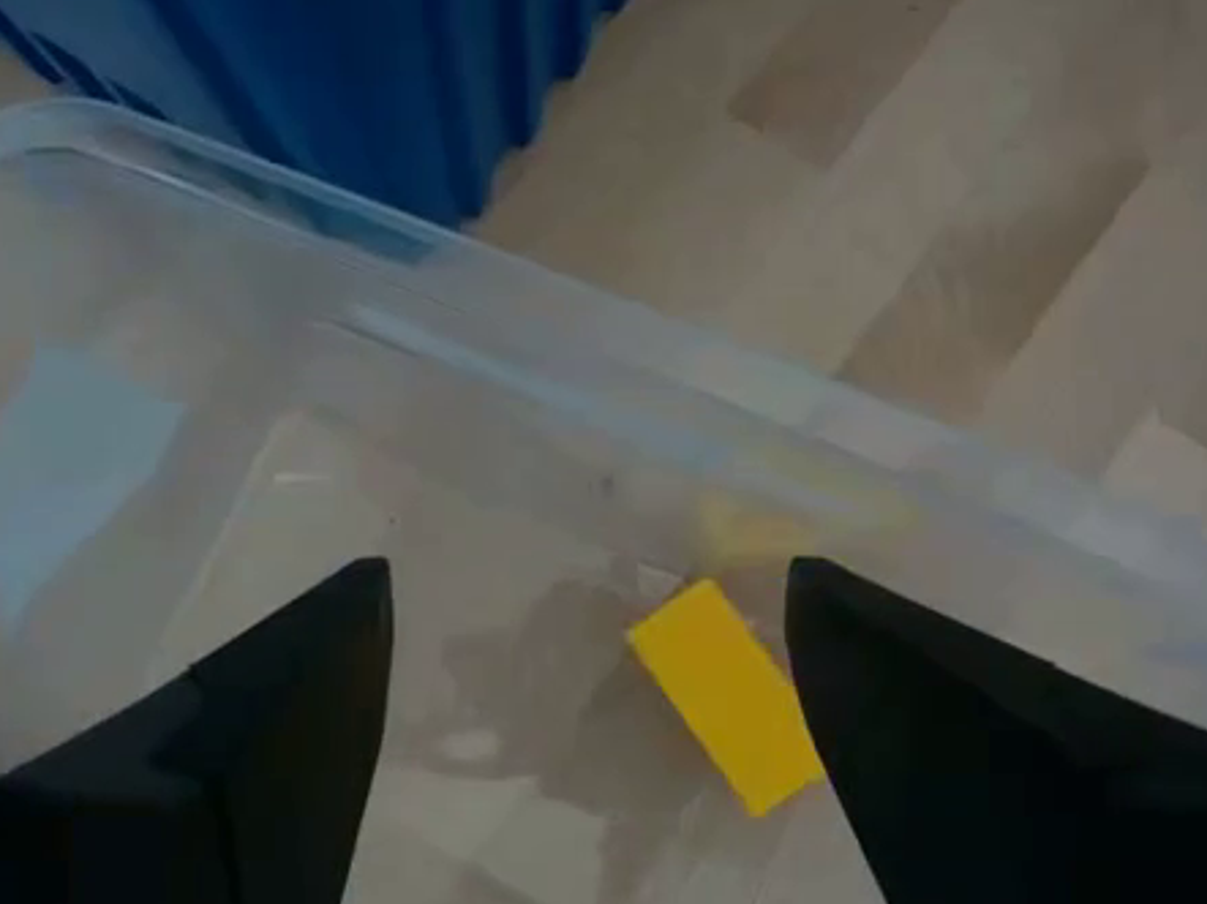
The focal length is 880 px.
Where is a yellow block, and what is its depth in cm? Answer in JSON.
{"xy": [701, 652], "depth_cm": 25.0}
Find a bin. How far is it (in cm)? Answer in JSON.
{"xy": [143, 404], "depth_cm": 30.9}
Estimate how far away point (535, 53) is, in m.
0.267
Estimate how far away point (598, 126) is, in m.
0.315
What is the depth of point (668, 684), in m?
0.250
